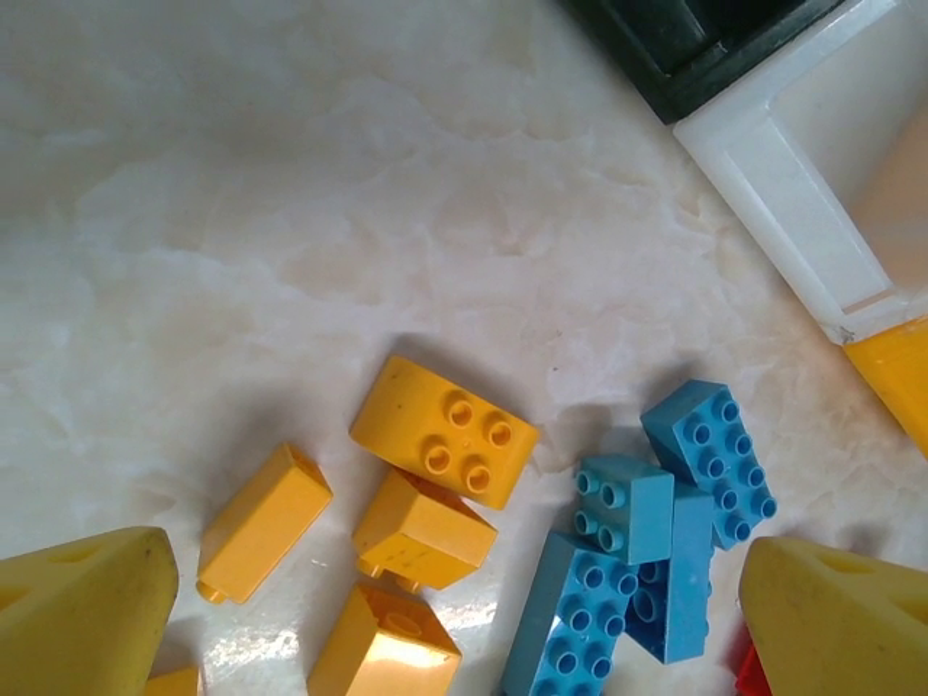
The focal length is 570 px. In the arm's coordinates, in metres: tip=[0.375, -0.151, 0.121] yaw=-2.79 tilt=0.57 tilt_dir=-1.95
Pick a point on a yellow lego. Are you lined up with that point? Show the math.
Yellow lego: at (432, 428)
Going straight down, the gripper lands at: (332, 443)
Offset right in the image ~ 0.028 m
Offset up in the image ~ 0.007 m
Image right, in the arm's axes = (cos(yaw), sin(yaw)) = (cos(-2.79), sin(-2.79)) = (-0.939, -0.344)
Image up, in the arm's axes = (-sin(yaw), cos(yaw)) = (0.344, -0.939)
Move = offset right * image right + offset up * image up = 0.028 * (-0.939, -0.344) + 0.007 * (0.344, -0.939) = (-0.024, -0.016) m
Target = tip + move = (0.375, -0.151) + (-0.024, -0.016) = (0.351, -0.167) m
Distance to move = sqrt((-0.024)**2 + (-0.016)**2) = 0.029 m
Lined up (within 0.02 m)? 0.029 >= 0.02, so no
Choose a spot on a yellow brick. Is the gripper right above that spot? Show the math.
Yellow brick: at (387, 645)
Going straight down, the gripper lands at: (332, 443)
Offset right in the image ~ 0.010 m
Offset up in the image ~ -0.057 m
Image right, in the arm's axes = (cos(yaw), sin(yaw)) = (cos(-2.79), sin(-2.79)) = (-0.939, -0.344)
Image up, in the arm's axes = (-sin(yaw), cos(yaw)) = (0.344, -0.939)
Move = offset right * image right + offset up * image up = 0.010 * (-0.939, -0.344) + (-0.057) * (0.344, -0.939) = (-0.029, 0.050) m
Target = tip + move = (0.375, -0.151) + (-0.029, 0.050) = (0.346, -0.101) m
Distance to move = sqrt((-0.029)**2 + 0.050**2) = 0.058 m
Lined up (within 0.02 m)? 0.058 >= 0.02, so no
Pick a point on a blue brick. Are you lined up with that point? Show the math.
Blue brick: at (572, 624)
Going straight down, the gripper lands at: (332, 443)
Offset right in the image ~ 0.082 m
Offset up in the image ~ -0.069 m
Image right, in the arm's axes = (cos(yaw), sin(yaw)) = (cos(-2.79), sin(-2.79)) = (-0.939, -0.344)
Image up, in the arm's axes = (-sin(yaw), cos(yaw)) = (0.344, -0.939)
Move = offset right * image right + offset up * image up = 0.082 * (-0.939, -0.344) + (-0.069) * (0.344, -0.939) = (-0.101, 0.037) m
Target = tip + move = (0.375, -0.151) + (-0.101, 0.037) = (0.274, -0.114) m
Distance to move = sqrt((-0.101)**2 + 0.037**2) = 0.108 m
Lined up (within 0.02 m)? 0.108 >= 0.02, so no
